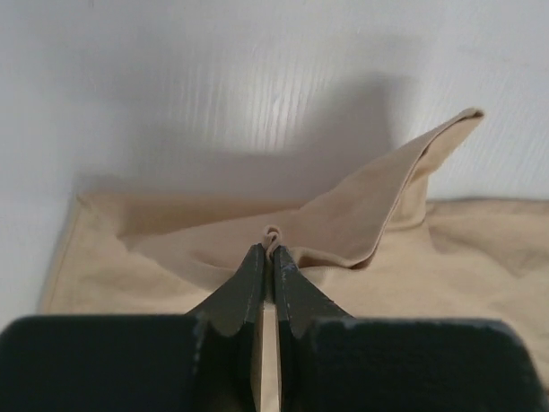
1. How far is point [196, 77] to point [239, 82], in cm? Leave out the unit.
2.5
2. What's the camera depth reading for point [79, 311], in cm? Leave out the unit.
24.6
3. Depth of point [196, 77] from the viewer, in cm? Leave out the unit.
20.0
